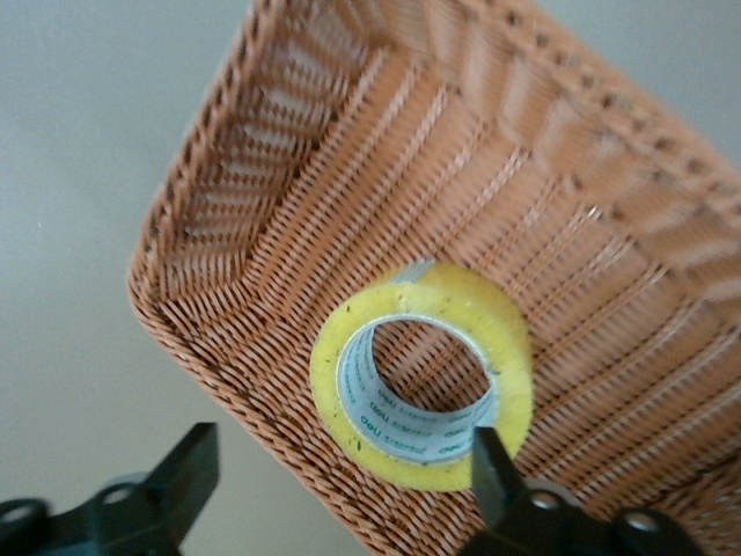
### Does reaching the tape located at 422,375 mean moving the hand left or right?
right

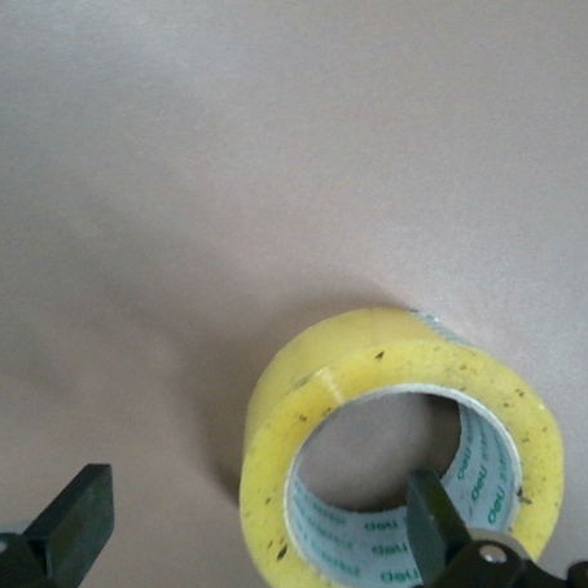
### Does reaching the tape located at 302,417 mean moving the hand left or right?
right

